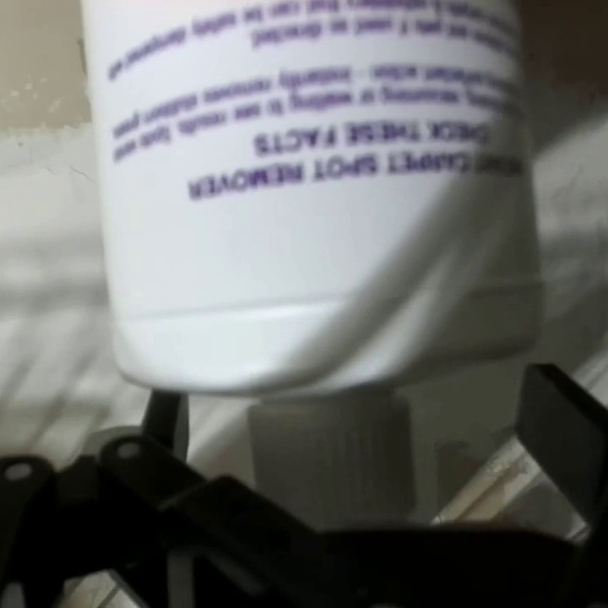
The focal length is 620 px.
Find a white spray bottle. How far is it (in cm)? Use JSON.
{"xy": [322, 236], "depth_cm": 8.5}
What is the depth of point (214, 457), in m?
0.352
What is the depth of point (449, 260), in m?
0.088
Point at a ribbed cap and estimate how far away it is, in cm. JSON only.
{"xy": [333, 460], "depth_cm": 11.2}
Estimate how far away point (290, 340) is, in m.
0.086
